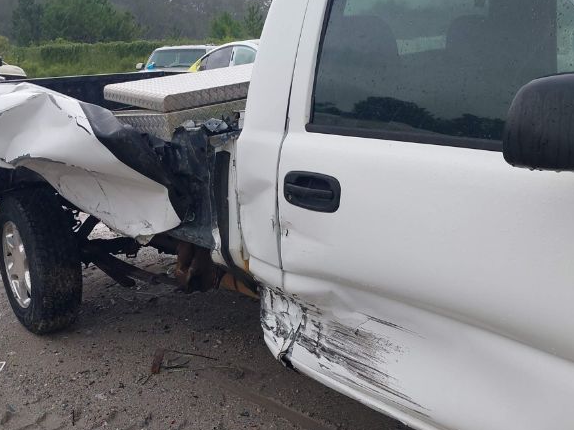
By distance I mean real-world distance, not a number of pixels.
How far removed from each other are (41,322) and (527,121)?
313cm

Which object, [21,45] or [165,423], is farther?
[21,45]

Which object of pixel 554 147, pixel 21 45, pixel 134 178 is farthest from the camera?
pixel 21 45

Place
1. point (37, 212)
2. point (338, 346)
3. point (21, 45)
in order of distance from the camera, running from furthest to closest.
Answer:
point (21, 45) > point (37, 212) > point (338, 346)

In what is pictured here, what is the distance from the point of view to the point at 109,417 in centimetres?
313

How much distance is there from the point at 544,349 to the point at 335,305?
73cm

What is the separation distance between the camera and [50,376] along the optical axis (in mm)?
3528

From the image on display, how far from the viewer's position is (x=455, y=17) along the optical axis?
2.05 m

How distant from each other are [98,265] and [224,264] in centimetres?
140

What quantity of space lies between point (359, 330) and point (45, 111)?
1.77 m

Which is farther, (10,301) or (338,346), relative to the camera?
(10,301)

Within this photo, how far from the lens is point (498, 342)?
1.87 metres

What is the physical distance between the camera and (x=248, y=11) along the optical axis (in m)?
33.7

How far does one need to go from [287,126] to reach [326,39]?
32cm

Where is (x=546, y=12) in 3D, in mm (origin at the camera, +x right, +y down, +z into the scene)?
(665, -521, 1833)

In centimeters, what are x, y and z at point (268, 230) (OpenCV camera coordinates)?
(-7, 5, 246)

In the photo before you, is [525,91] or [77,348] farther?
[77,348]

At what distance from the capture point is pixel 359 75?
227 centimetres

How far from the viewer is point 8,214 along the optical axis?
387 cm

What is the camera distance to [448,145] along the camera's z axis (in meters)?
1.96

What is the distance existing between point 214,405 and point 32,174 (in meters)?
1.65

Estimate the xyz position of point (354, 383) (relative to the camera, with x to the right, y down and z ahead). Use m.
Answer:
(0.22, 0.55, 2.28)

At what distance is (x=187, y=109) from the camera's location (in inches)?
115
